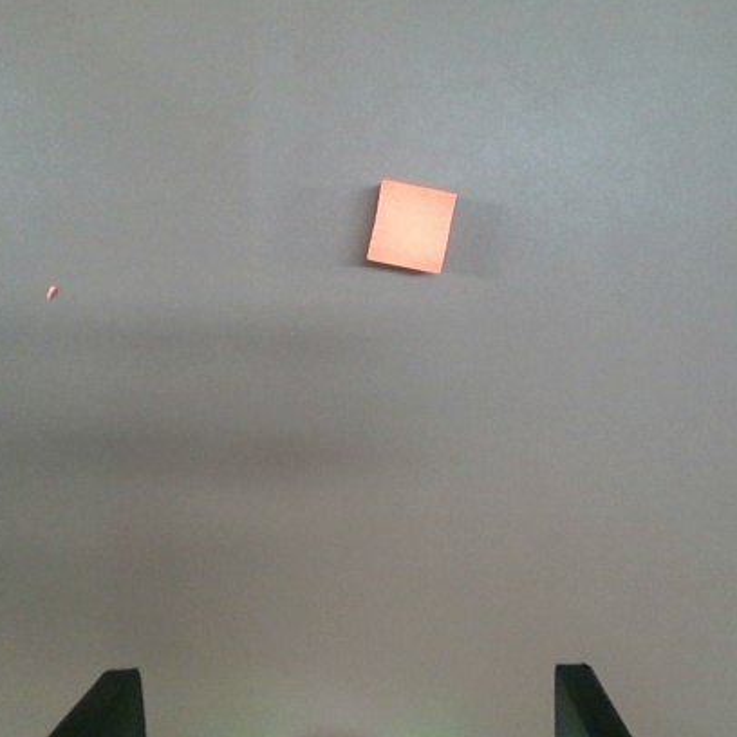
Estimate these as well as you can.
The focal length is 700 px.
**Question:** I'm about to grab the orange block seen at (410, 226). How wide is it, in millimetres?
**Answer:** 61 mm

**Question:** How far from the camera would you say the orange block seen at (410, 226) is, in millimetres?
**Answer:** 562 mm

